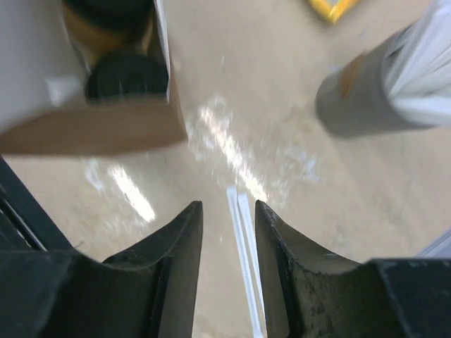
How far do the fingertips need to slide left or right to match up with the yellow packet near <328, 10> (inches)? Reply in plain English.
The left/right displacement of the yellow packet near <328, 10> relative to the tool tip is 5.3 in right.
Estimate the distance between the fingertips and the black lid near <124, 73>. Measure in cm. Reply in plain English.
The straight-line distance between the gripper tips and the black lid near <124, 73> is 18.5 cm.
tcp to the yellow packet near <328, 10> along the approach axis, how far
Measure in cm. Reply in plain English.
The gripper's remaining advance to be level with the yellow packet near <328, 10> is 33.3 cm.
